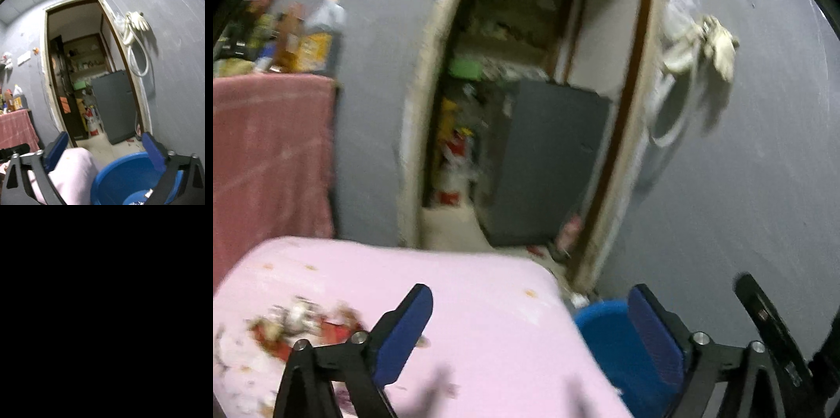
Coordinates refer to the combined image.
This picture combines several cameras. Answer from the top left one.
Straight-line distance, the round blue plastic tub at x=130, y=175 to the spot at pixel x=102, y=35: 230 cm.
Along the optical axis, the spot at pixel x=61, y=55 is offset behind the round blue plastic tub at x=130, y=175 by 115 cm.
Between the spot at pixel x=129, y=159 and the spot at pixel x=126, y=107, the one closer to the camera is the spot at pixel x=129, y=159.
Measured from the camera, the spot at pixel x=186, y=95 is 39 cm away.
